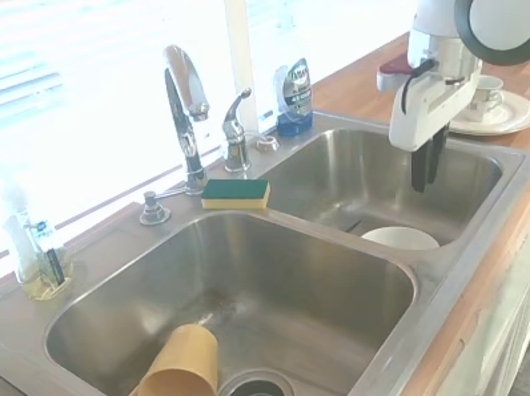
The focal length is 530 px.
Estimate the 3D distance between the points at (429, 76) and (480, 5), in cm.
15.1
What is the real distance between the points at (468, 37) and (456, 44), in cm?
9.0
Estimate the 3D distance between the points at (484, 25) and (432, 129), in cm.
18.2
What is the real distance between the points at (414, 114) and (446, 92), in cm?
8.8
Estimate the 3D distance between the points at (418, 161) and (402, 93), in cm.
13.2
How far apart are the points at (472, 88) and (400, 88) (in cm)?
17.7
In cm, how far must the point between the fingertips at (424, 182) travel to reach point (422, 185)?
3.3
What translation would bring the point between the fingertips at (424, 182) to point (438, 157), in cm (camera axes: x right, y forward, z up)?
2.0, -0.9, 3.6
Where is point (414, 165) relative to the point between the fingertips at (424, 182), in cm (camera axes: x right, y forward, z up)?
-2.1, -4.6, 2.0
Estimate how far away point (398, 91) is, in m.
0.61
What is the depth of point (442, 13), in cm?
59.6
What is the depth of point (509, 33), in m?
0.49
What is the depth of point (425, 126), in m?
0.64
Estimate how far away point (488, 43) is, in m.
0.50
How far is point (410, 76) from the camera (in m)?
0.60
